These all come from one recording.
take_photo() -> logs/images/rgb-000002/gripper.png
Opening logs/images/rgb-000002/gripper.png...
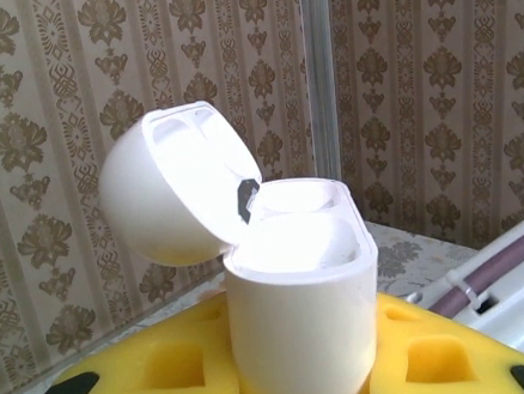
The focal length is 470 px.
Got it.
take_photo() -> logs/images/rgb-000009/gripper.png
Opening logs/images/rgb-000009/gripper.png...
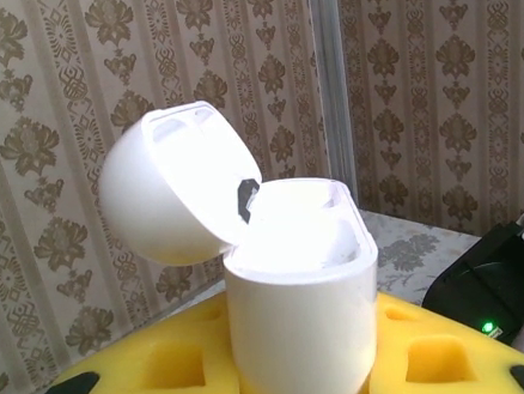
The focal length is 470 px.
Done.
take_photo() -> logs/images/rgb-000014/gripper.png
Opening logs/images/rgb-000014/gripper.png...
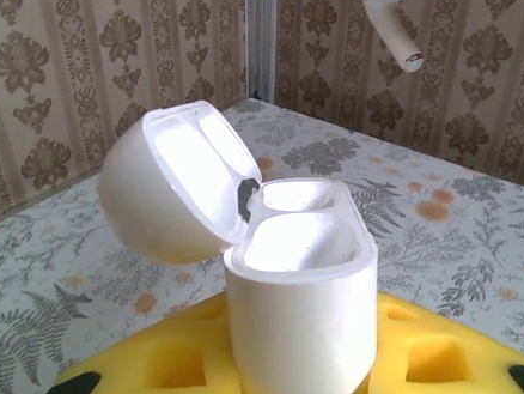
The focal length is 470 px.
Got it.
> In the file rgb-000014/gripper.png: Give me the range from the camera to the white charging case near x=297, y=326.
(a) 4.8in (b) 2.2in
b
